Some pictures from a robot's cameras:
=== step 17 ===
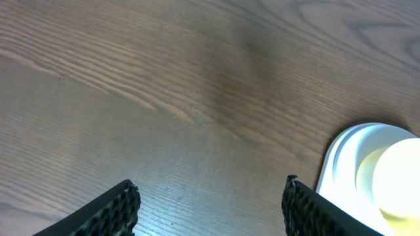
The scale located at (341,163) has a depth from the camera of 28.6 cm.
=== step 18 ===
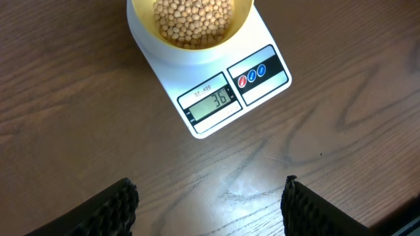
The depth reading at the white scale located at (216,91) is 26.9 cm.
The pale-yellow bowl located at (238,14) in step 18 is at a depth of 23.5 cm.
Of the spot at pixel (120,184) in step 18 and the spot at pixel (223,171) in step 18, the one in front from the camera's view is the spot at pixel (120,184) in step 18.
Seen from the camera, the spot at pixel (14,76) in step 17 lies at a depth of 31.7 cm.
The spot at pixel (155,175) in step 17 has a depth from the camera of 30.3 cm.
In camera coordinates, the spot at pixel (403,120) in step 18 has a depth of 31.1 cm.
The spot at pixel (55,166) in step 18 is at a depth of 27.4 cm.
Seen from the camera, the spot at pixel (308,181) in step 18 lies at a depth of 30.1 cm.
